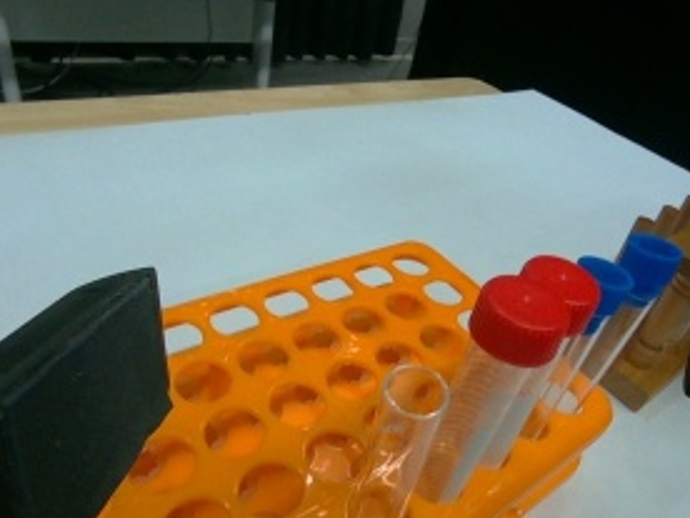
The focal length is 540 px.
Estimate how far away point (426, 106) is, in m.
0.569
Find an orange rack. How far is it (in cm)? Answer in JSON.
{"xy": [288, 344], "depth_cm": 19.9}
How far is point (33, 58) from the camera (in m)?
1.847
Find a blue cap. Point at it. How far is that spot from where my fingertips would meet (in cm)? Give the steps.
Where the fingertips would meet: at (424, 303), depth ≈ 11.2 cm
Blue cap: at (648, 259), depth ≈ 16.0 cm
Forward = object depth - fingertip depth = 16.0 - 11.2 = 4.8 cm
Right of the fingertips ≈ 7.1 cm
Down from the fingertips ≈ -1.0 cm
Distance = sqrt(forward^2 + right^2 + down^2) = sqrt(4.8^2 + 7.1^2 + (-1.0)^2) = 8.6 cm
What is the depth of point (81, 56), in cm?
191.2
